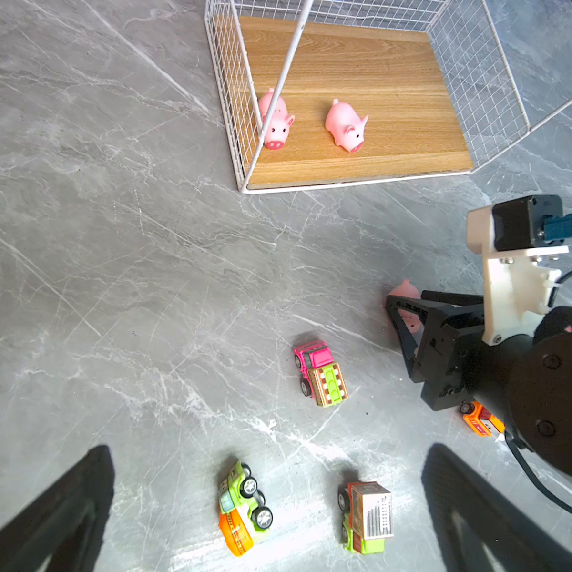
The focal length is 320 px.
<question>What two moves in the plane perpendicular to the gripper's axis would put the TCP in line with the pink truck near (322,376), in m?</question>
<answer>Shift 0.045 m right and 0.097 m down.</answer>
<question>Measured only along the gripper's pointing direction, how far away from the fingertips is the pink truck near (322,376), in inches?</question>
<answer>Around 5.6 in to go.</answer>
